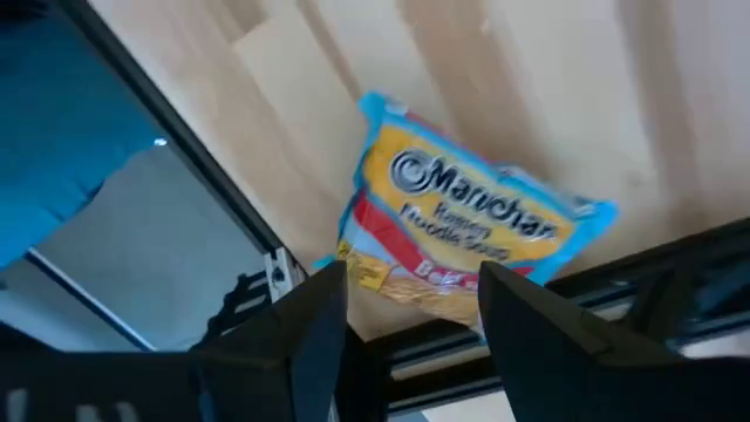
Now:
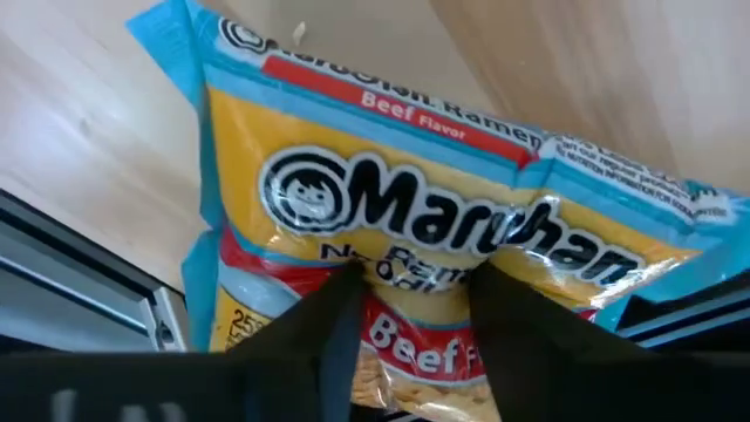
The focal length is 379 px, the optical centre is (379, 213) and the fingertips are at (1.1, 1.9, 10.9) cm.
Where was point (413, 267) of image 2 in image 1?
[445, 217]
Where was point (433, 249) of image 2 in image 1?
[456, 204]
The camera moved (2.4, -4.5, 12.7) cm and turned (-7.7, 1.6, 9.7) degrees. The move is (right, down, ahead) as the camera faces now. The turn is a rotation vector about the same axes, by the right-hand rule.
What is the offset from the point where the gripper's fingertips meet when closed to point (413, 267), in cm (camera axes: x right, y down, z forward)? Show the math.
Match in image 1: (445, 217)
Lens distortion: small
Without the rotation = (445, 217) rotated by (7.7, -1.6, -9.7) degrees = (430, 156)
Shift in y = 156 - 267 = -111 px
Pixels from centre = 156 - 213 = -57 px
Depth = (focal length × move down - pixels from centre × move ahead) / shift = (379 × (-4.5) - (-57) × 12.7) / (-111) = (-1705.5 - (-723.9)) / (-111) = -981.6 / (-111) = 8.8 cm
Right of the camera = (x - centre x) × depth / focal length = (413 - 379) × 8.8 / 379 = 0.8 cm
Down from the camera = (y - centre y) × depth / focal length = (267 - 213) × 8.8 / 379 = 1.3 cm
From the fingertips = (right, down, depth) - fingertips = (0.8, 1.3, 8.8) - (1.1, 1.9, 10.9) = (-0.3, -0.6, -2.1) cm
Between the fingers? maybe
